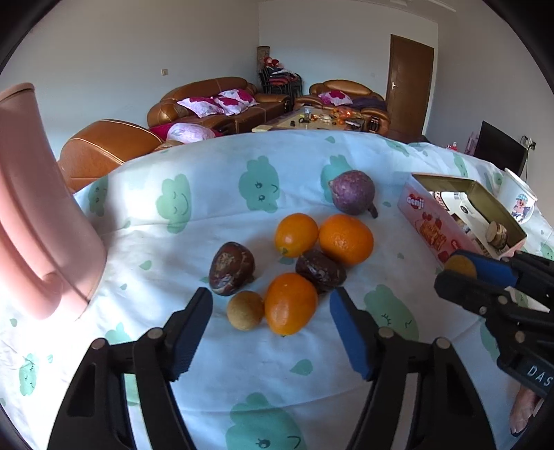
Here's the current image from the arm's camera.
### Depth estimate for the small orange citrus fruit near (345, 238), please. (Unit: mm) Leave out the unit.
154

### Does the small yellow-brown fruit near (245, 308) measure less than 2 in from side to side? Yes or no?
yes

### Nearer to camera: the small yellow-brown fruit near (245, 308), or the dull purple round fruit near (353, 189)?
small yellow-brown fruit

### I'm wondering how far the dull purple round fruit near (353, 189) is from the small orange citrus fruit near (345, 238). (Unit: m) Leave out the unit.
0.068

